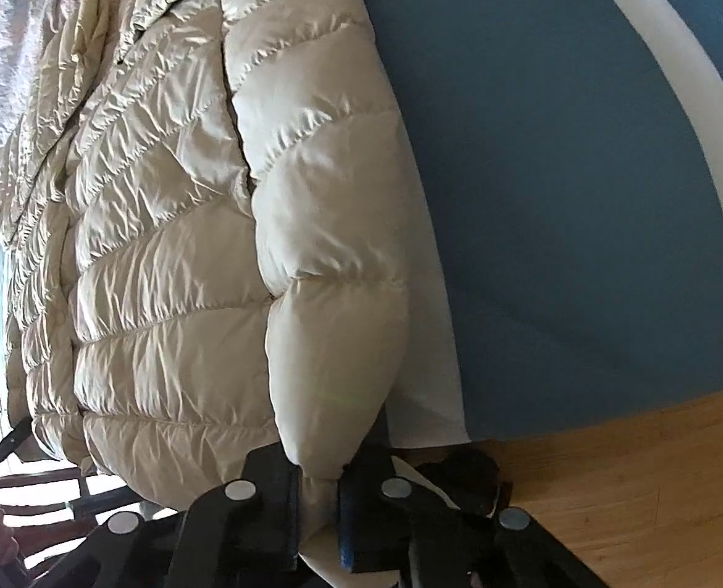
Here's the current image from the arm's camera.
The scene depth at the spot at pixel column 355, row 142 is 10.0 centimeters.
Looking at the spot at pixel column 513, row 94 and the spot at pixel column 315, row 331, the camera sits closer to the spot at pixel column 315, row 331.
The spot at pixel column 231, row 78 sits 14.4 centimeters from the camera.
The scene depth at the spot at pixel column 235, row 260 is 14.6 centimeters.
In camera coordinates, the spot at pixel column 70, row 156 has a depth of 23.4 centimeters.
The spot at pixel column 68, row 157 has a depth from the camera of 23.7 centimeters.
